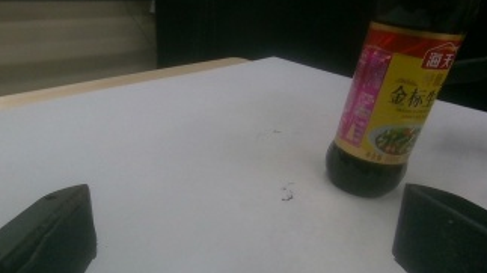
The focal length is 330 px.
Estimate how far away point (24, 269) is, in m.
0.061
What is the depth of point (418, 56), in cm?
21.6
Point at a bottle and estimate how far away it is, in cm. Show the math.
Position in the image: (394, 101)
Endpoints: (354, 71), (432, 104)
Apparent span = sqrt((432 - 354)**2 + (104 - 71)**2) = 85 px
Physical span ~ 6.0 cm
Distance = focal length * physical span / apparent span = 330 * 6.0 / 85 = 23.3 cm
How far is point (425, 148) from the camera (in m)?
0.378
